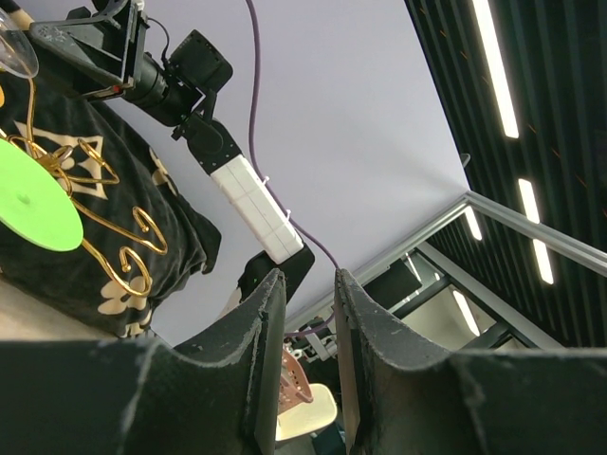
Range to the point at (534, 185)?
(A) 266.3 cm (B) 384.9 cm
A
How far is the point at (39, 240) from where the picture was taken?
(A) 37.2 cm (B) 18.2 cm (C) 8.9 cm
B
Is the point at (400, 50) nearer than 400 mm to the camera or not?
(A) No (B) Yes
A
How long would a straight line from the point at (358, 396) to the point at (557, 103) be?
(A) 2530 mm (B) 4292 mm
A
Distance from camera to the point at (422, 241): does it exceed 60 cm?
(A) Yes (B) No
A
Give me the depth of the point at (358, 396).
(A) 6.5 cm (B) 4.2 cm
A
